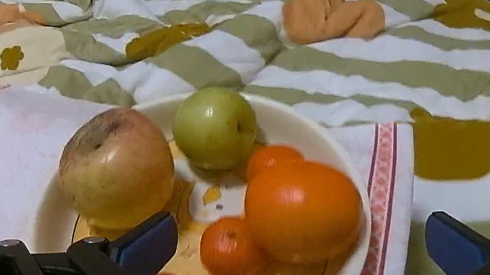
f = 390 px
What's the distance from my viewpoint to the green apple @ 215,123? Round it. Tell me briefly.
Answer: Its depth is about 0.24 m.
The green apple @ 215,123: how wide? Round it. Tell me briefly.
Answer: My estimate is 0.05 m.
